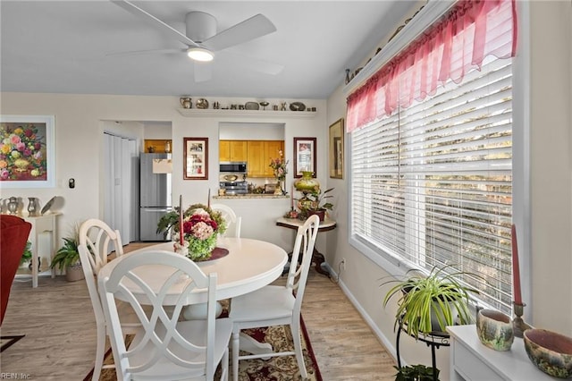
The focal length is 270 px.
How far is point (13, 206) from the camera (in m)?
3.42
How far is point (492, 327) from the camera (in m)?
0.78
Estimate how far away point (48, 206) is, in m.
3.46
